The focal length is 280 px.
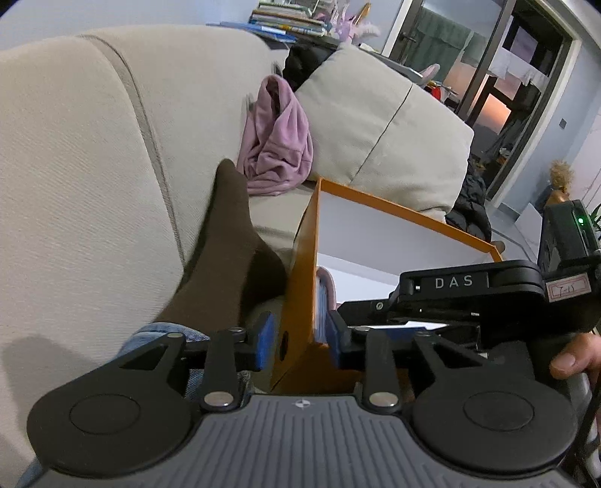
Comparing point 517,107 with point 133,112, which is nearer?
point 133,112

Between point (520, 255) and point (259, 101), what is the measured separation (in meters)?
2.35

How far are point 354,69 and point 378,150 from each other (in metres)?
0.23

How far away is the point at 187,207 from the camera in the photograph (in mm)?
319

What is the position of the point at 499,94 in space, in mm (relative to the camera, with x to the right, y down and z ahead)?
(2653, -2116, 2622)

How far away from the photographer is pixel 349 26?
1507 millimetres

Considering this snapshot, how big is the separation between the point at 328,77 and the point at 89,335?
0.60 m

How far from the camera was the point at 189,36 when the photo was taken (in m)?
0.29

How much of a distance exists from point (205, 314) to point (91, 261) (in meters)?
0.11

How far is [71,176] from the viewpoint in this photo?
14.6 cm

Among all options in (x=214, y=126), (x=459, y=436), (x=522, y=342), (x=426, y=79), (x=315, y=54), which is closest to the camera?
(x=459, y=436)

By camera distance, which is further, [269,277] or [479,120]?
[479,120]

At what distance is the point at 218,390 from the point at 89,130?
8.63 inches

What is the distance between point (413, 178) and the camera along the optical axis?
19.61 inches

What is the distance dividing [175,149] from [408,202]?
41.3 cm

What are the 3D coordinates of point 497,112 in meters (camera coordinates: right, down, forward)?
(2.633, -1.885, 2.754)

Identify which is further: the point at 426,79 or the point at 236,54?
the point at 426,79

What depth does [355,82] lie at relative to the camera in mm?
521

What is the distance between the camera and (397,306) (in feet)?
0.52

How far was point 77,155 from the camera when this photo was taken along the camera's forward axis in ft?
0.49

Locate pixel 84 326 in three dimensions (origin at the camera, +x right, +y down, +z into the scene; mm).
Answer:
(-156, 53, 150)

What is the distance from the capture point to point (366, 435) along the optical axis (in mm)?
48

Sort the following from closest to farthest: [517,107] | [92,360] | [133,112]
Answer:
[92,360] < [133,112] < [517,107]
